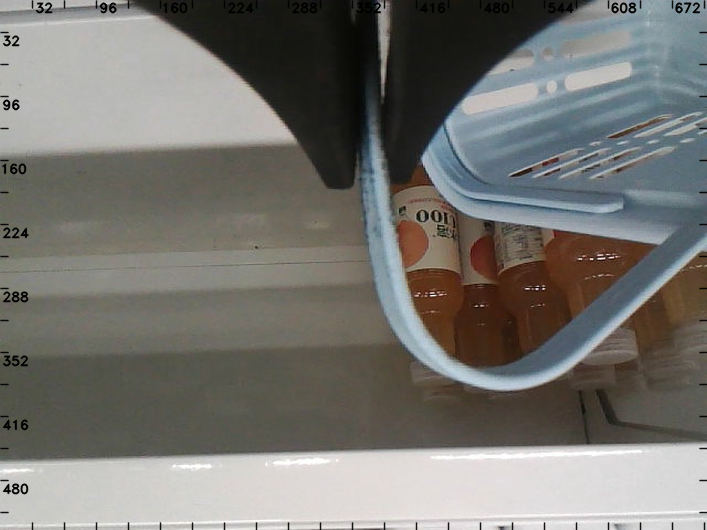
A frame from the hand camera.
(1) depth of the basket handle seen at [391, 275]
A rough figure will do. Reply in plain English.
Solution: Depth: 11cm.
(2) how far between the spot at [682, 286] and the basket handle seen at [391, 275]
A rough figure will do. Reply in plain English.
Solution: About 34cm, straight-line.
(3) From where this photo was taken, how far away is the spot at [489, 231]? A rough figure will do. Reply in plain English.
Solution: 47cm or so.
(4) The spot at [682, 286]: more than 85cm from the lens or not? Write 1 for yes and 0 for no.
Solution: 0
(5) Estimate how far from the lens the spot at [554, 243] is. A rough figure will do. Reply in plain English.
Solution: Roughly 39cm.
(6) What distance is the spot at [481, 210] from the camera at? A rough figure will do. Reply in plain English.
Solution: About 22cm from the camera.
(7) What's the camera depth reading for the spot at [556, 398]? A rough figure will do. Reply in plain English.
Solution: I'd say 57cm.
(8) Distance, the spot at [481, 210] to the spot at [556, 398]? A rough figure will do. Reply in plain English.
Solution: I'd say 41cm.
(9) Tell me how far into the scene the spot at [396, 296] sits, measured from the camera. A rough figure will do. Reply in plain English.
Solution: That's 11cm.
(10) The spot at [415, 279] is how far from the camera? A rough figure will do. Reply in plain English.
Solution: The depth is 42cm.
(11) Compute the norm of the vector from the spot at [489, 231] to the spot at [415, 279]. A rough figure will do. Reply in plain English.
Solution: That's roughly 9cm.
